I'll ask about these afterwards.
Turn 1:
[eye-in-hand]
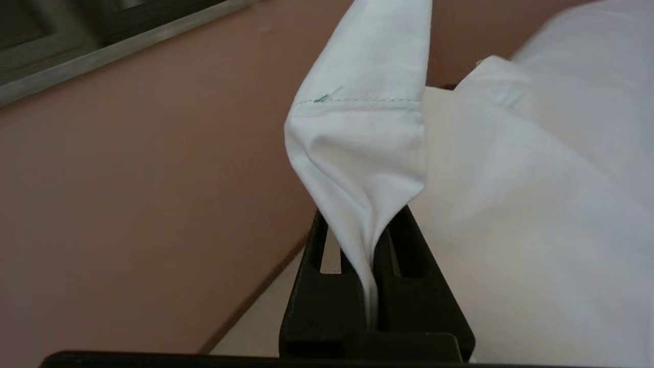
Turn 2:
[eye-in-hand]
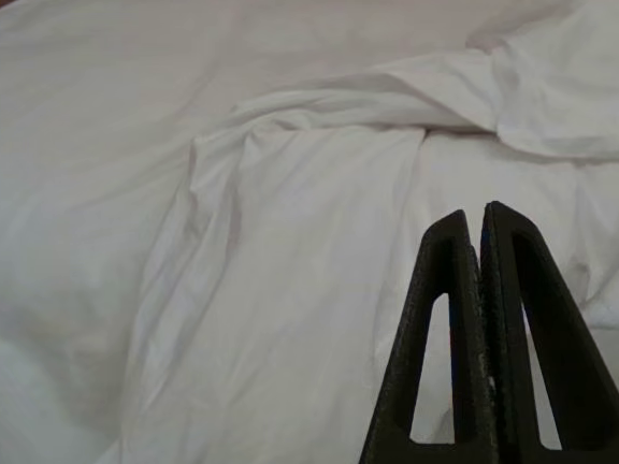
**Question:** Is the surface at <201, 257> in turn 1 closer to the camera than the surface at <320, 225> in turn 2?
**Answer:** no

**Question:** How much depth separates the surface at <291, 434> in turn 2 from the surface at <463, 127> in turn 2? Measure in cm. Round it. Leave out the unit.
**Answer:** 14

